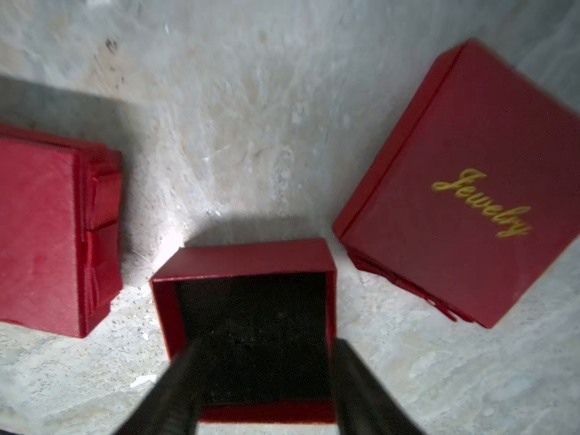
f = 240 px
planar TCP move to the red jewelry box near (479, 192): right: 8.9 cm, up: 5.0 cm
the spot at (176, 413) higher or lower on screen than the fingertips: lower
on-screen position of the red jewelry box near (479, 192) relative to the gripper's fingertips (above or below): above
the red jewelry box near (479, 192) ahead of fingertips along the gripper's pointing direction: 3.2 cm
